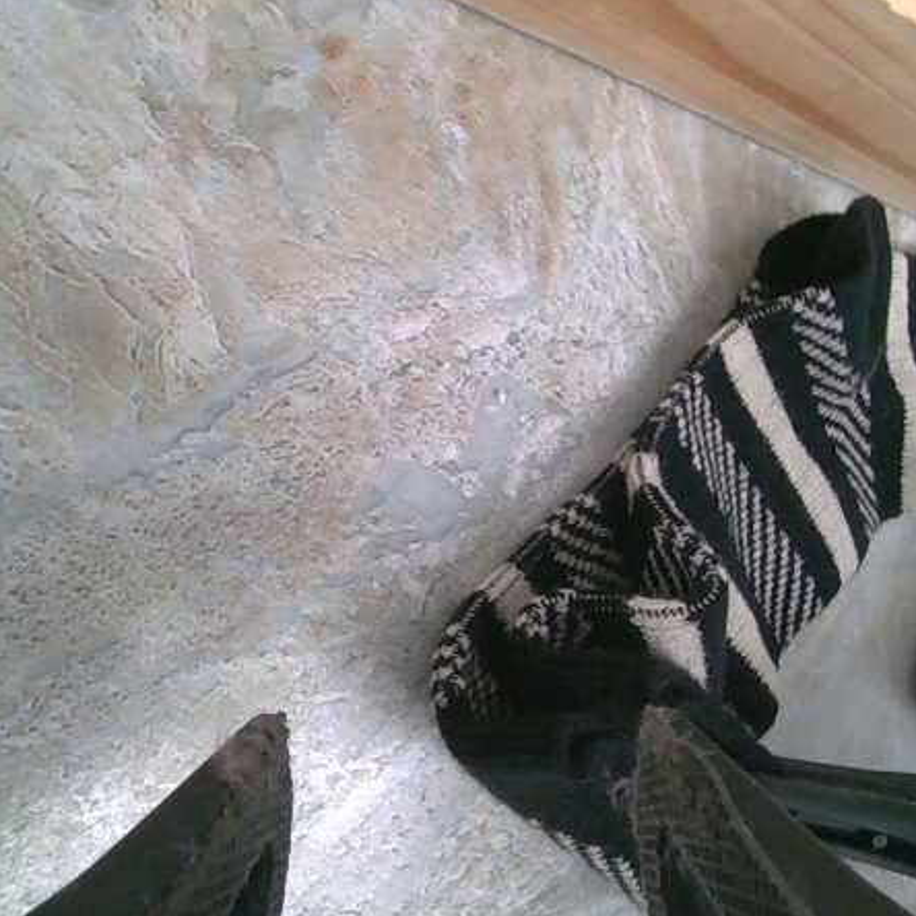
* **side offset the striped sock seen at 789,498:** Right by 7.8 centimetres.
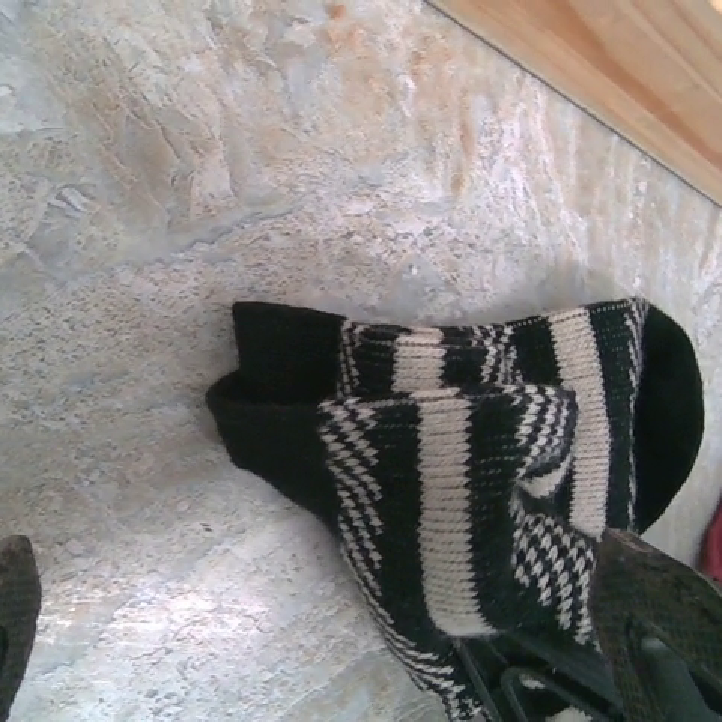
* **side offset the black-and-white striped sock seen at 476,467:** Right by 3.1 centimetres.
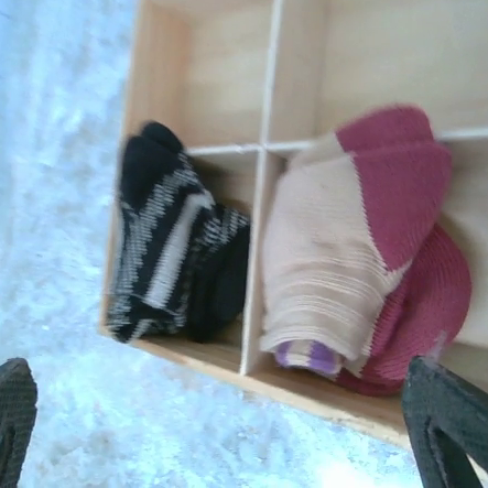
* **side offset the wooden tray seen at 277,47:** Right by 2.9 centimetres.
